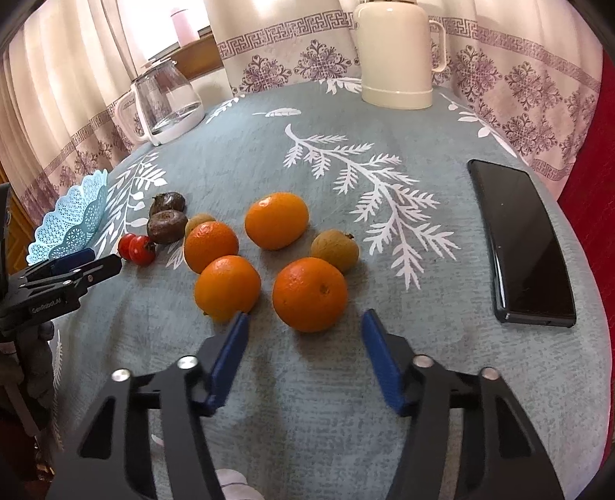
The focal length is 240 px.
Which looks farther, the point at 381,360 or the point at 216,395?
the point at 381,360

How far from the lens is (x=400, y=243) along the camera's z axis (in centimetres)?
15.4

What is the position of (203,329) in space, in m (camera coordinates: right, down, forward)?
(-0.067, 0.052, 0.141)

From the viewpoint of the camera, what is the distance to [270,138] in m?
0.294

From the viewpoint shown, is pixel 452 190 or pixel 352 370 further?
pixel 452 190

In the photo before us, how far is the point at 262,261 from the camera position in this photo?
169mm

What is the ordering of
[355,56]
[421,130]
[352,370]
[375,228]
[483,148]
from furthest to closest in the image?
[355,56], [421,130], [483,148], [375,228], [352,370]

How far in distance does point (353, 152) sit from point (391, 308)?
0.569 feet

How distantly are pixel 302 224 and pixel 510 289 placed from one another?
0.145m

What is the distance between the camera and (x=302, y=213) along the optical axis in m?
0.163

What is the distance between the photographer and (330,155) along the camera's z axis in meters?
0.238

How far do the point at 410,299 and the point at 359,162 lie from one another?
0.483 ft

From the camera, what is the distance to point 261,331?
0.135m

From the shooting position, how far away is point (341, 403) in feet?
0.329

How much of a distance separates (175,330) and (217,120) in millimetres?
430

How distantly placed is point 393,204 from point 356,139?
0.121 m

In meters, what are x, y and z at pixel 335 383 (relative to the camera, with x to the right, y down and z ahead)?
(0.014, 0.067, 0.108)

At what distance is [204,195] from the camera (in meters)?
0.245

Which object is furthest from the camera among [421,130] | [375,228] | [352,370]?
[421,130]

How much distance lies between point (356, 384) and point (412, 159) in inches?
8.12

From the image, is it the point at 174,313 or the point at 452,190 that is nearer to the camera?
the point at 174,313

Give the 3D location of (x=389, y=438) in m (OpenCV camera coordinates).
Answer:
(0.039, 0.088, 0.083)

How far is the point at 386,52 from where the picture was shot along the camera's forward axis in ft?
0.818
